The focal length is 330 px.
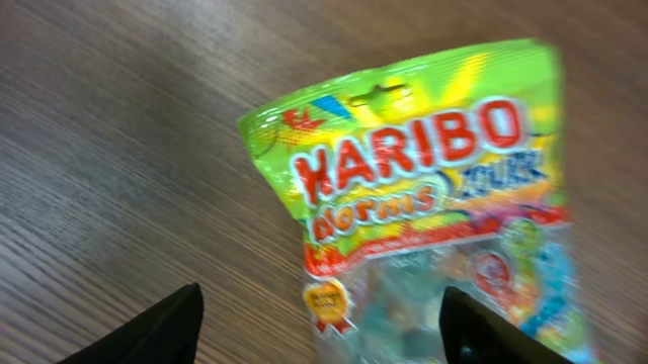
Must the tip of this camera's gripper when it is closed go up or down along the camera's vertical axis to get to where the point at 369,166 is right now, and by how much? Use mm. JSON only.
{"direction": "up", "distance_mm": 41}

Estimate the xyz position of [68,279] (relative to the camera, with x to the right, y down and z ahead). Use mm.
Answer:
(-140, 55, 180)

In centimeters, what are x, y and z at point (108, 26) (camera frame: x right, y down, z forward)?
(-11.0, -8.0, 16.9)

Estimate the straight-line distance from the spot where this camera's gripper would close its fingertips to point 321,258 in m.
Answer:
0.062

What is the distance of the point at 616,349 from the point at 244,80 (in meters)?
0.253

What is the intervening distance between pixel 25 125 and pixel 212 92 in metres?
0.102

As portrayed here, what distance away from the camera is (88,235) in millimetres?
178

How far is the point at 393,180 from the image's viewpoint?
0.491ft

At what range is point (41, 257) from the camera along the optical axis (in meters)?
0.179

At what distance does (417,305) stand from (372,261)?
0.031 m

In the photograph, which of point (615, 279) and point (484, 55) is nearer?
point (484, 55)

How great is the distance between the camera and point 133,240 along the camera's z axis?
0.585 ft

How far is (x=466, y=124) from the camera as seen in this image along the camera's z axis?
0.477 feet

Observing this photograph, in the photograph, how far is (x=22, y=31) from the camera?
16.9 centimetres

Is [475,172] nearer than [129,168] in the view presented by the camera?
Yes

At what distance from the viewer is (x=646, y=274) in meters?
0.180

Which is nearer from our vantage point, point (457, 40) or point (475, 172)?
point (475, 172)

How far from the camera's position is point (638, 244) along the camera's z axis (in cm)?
17.9

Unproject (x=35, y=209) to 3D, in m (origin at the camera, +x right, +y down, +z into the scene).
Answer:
(-0.155, 0.016, 0.177)

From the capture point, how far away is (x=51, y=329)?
0.183 meters

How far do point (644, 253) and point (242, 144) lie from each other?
8.94 inches

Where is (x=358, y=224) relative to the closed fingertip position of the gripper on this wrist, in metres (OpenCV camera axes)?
(0.018, -0.014, 0.059)

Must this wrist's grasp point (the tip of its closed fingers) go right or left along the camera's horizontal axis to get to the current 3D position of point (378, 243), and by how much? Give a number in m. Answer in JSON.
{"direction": "right", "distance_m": 0.027}

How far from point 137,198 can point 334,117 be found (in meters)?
0.116

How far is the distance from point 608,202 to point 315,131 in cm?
16.5
